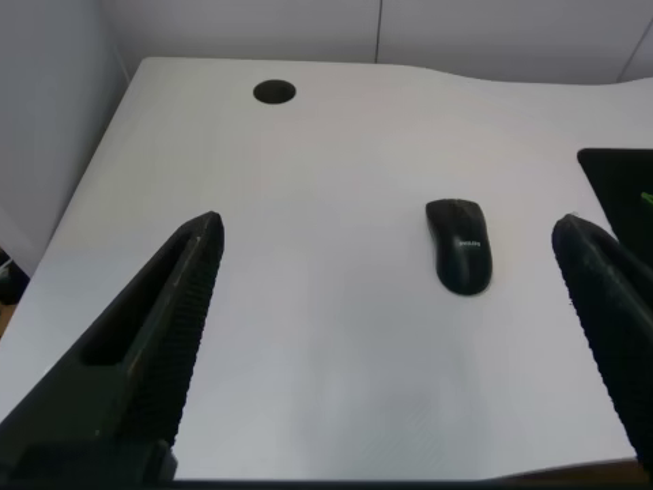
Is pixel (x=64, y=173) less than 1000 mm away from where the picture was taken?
yes

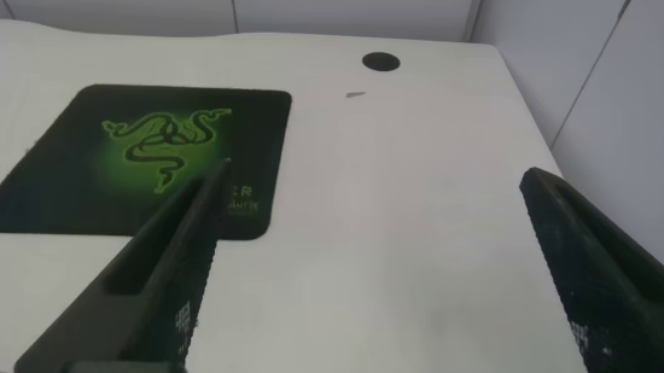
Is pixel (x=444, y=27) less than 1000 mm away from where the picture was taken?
yes

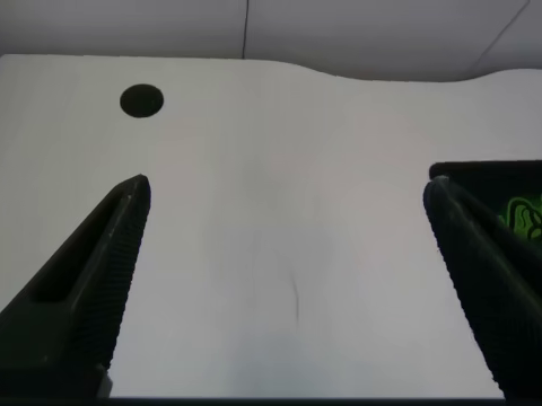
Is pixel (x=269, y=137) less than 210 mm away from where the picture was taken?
no

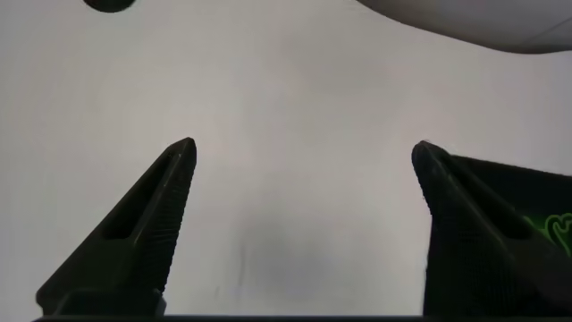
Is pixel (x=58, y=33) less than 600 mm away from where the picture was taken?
yes

